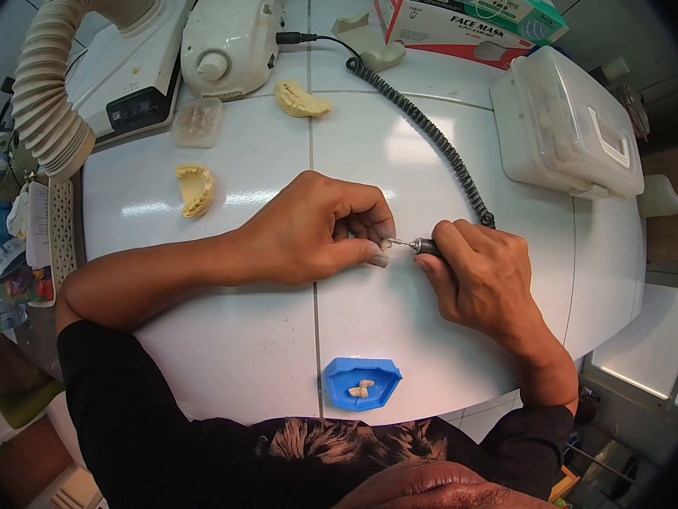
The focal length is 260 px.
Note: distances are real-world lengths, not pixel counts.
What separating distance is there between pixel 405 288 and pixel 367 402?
138mm

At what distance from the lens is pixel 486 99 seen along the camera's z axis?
262 mm

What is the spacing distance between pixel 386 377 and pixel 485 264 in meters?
0.16

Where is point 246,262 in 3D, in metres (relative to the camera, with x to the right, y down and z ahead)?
(-0.070, 0.006, 0.189)

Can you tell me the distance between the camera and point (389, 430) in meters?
0.26

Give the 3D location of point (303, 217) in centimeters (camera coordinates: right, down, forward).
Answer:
(-2.5, -2.6, 18.2)

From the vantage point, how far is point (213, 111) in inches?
9.14

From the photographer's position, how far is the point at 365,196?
0.20 metres

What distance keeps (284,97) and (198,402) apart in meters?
0.39

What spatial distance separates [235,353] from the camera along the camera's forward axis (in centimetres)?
26.2

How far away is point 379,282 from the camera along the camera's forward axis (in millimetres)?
263

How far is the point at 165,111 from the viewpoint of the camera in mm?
205

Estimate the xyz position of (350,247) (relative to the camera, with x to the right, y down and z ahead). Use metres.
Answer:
(0.010, -0.005, 0.217)

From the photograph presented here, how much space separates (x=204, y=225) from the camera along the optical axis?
24.2cm

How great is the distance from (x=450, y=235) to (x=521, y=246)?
0.08 m

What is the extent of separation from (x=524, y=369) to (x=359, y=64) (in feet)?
1.37

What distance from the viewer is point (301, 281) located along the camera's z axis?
0.660ft
